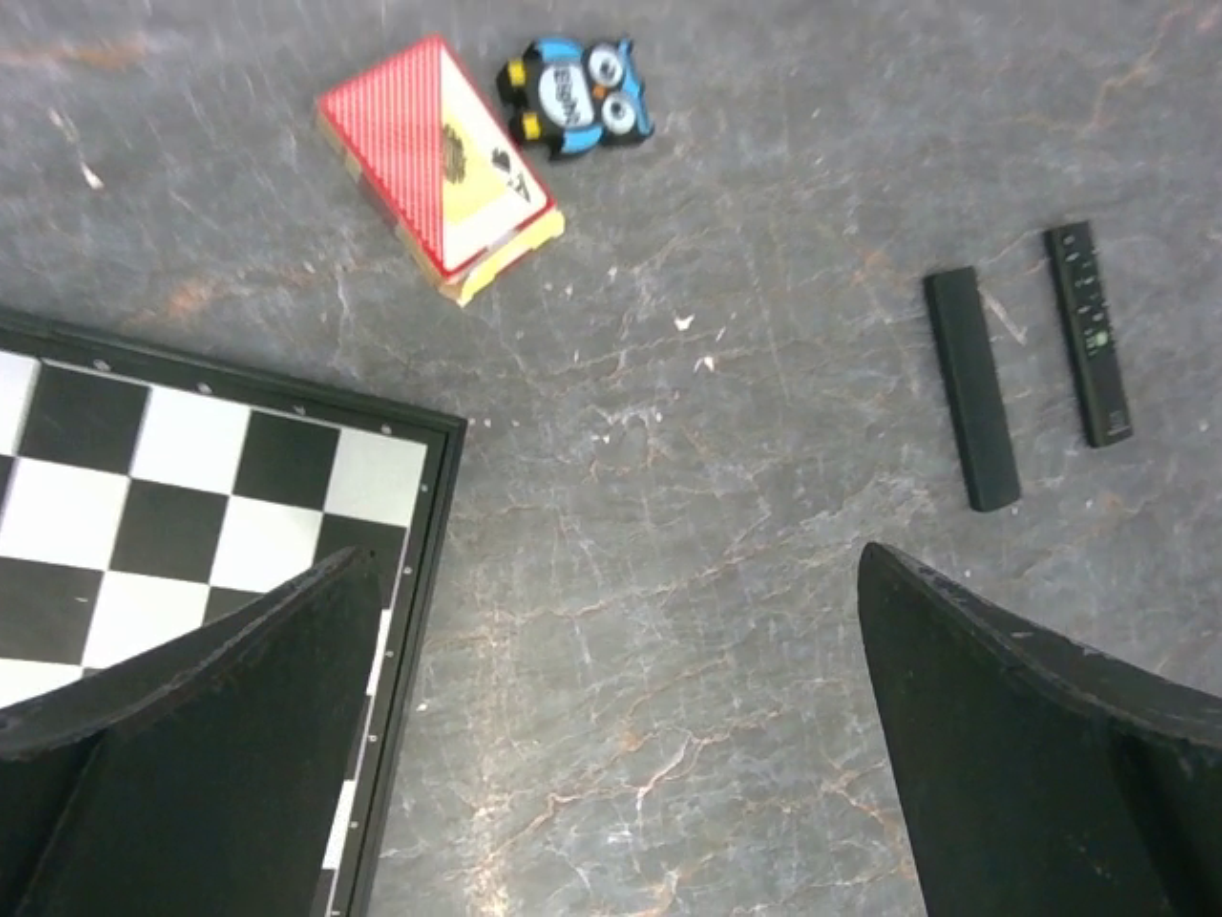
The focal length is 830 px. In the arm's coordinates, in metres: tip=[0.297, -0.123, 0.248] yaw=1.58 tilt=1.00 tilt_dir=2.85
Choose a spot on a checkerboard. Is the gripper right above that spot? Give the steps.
Checkerboard: at (35, 497)
Spot straight below the gripper: (404, 532)
Gap right in the image: about -0.131 m
Gap up in the image: about 0.015 m
Image right, in the arm's axes = (cos(yaw), sin(yaw)) = (cos(1.58), sin(1.58)) = (-0.009, 1.000)
Image up, in the arm's axes = (-sin(yaw), cos(yaw)) = (-1.000, -0.009)
Move = gap right * image right + gap up * image up = -0.131 * (-0.009, 1.000) + 0.015 * (-1.000, -0.009) = (-0.014, -0.131) m
Target = tip + move = (0.297, -0.123) + (-0.014, -0.131) = (0.283, -0.254) m
Length of the move = sqrt((-0.014)^2 + (-0.131)^2) = 0.132 m
Lined up (within 0.02 m)? 0.132 >= 0.02, so no
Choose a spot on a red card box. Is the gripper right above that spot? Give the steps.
Red card box: at (440, 176)
Spot straight below the gripper: (404, 532)
Gap right in the image: about 0.013 m
Gap up in the image: about 0.153 m
Image right, in the arm's axes = (cos(yaw), sin(yaw)) = (cos(1.58), sin(1.58)) = (-0.009, 1.000)
Image up, in the arm's axes = (-sin(yaw), cos(yaw)) = (-1.000, -0.009)
Move = gap right * image right + gap up * image up = 0.013 * (-0.009, 1.000) + 0.153 * (-1.000, -0.009) = (-0.153, 0.012) m
Target = tip + move = (0.297, -0.123) + (-0.153, 0.012) = (0.144, -0.111) m
Length of the move = sqrt((-0.153)^2 + 0.012^2) = 0.153 m
Lined up (within 0.02 m)? 0.153 >= 0.02, so no
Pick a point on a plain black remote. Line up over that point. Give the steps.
Plain black remote: at (970, 388)
Spot straight below the gripper: (404, 532)
Gap right in the image: about 0.342 m
Gap up in the image: about 0.079 m
Image right, in the arm's axes = (cos(yaw), sin(yaw)) = (cos(1.58), sin(1.58)) = (-0.009, 1.000)
Image up, in the arm's axes = (-sin(yaw), cos(yaw)) = (-1.000, -0.009)
Move = gap right * image right + gap up * image up = 0.342 * (-0.009, 1.000) + 0.079 * (-1.000, -0.009) = (-0.082, 0.341) m
Target = tip + move = (0.297, -0.123) + (-0.082, 0.341) = (0.215, 0.218) m
Length of the move = sqrt((-0.082)^2 + 0.341^2) = 0.351 m
Lined up to begin with (within 0.02 m)? 0.351 >= 0.02, so no
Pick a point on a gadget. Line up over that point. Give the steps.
Gadget: at (575, 96)
Spot straight below the gripper: (404, 532)
Gap right in the image: about 0.078 m
Gap up in the image: about 0.202 m
Image right, in the arm's axes = (cos(yaw), sin(yaw)) = (cos(1.58), sin(1.58)) = (-0.009, 1.000)
Image up, in the arm's axes = (-sin(yaw), cos(yaw)) = (-1.000, -0.009)
Move = gap right * image right + gap up * image up = 0.078 * (-0.009, 1.000) + 0.202 * (-1.000, -0.009) = (-0.203, 0.076) m
Target = tip + move = (0.297, -0.123) + (-0.203, 0.076) = (0.094, -0.047) m
Length of the move = sqrt((-0.203)^2 + 0.076^2) = 0.217 m
Lined up to begin with (within 0.02 m)? 0.217 >= 0.02, so no
